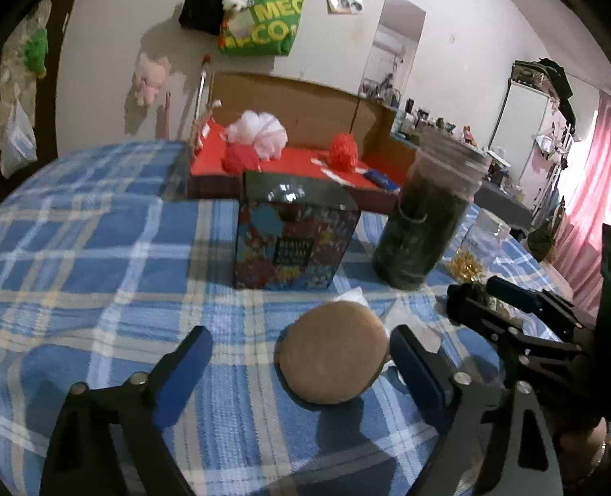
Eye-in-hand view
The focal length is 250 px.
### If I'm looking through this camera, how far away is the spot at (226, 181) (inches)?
7.9 in.

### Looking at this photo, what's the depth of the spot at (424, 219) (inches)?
6.3 in.

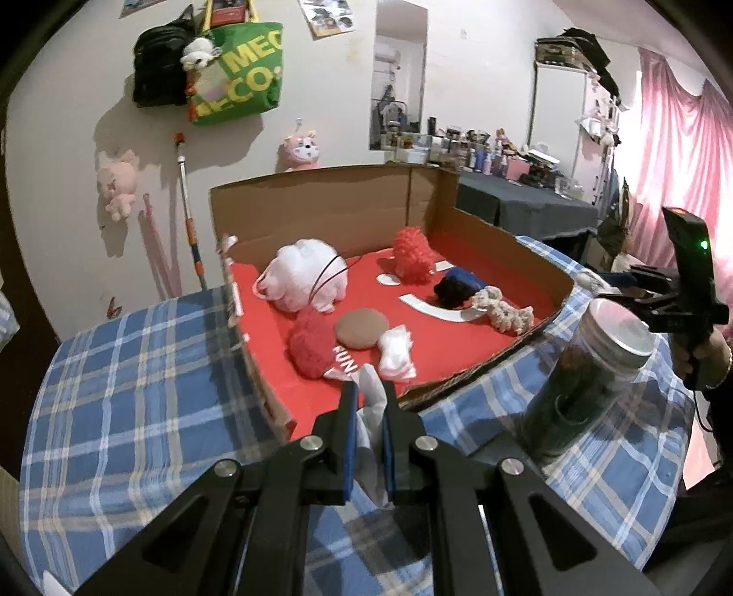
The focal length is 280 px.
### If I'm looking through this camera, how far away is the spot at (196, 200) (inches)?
35.3 in.

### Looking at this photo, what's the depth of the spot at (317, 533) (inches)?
5.4 in.

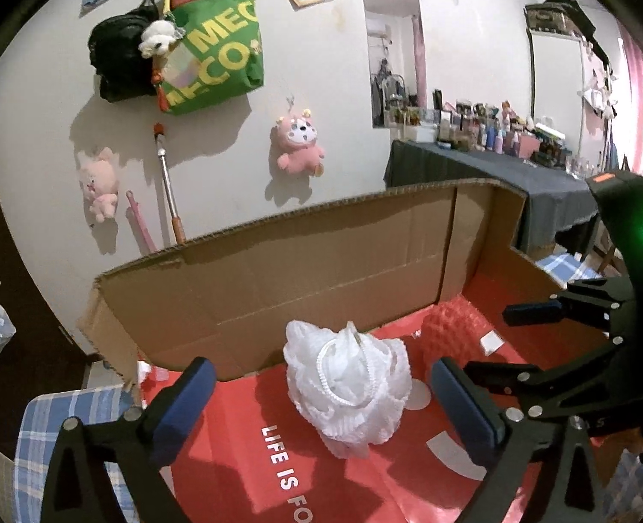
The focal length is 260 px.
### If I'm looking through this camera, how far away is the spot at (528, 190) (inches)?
20.5 in.

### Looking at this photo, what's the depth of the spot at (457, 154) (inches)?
32.1 in.

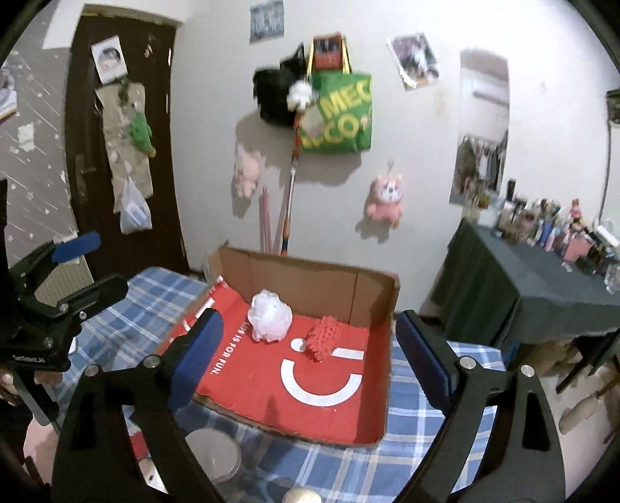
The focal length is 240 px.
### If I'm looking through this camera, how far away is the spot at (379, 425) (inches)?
9.0 in.

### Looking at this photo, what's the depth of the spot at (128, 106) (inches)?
35.5 in.

